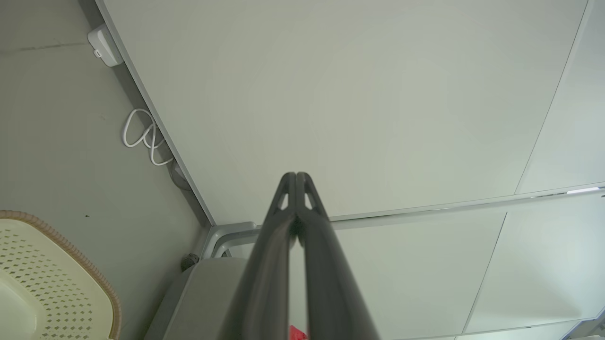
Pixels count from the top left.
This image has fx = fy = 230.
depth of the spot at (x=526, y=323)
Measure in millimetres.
It's 1359 millimeters away.
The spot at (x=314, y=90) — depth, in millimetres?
I'd estimate 663 millimeters.
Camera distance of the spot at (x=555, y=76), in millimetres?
Roughly 633 millimeters.
